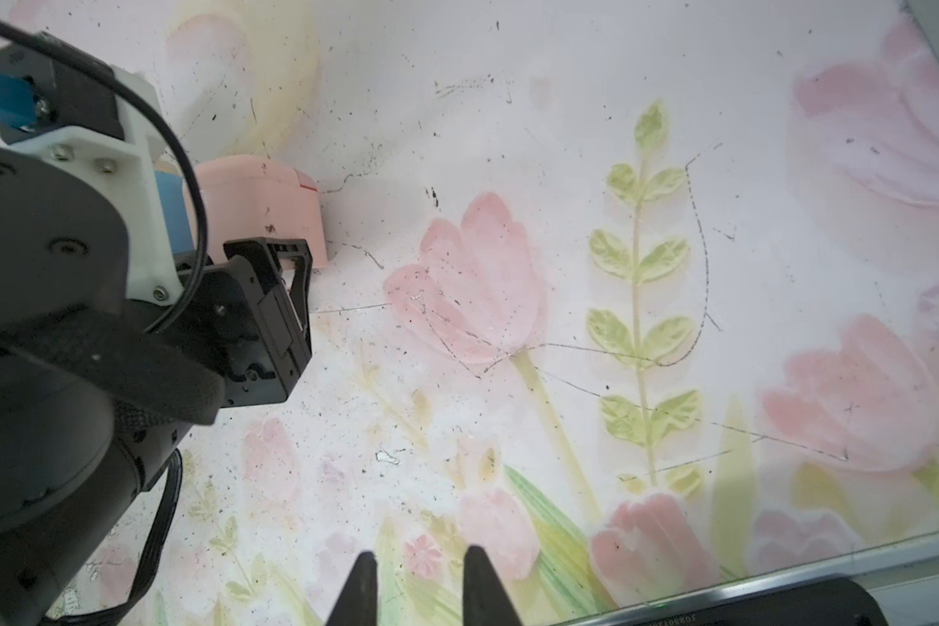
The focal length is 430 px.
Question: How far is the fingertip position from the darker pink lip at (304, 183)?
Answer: 0.251 metres.

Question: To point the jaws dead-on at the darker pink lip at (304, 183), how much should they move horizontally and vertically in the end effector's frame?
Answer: Left: 0.076 metres / up: 0.040 metres.

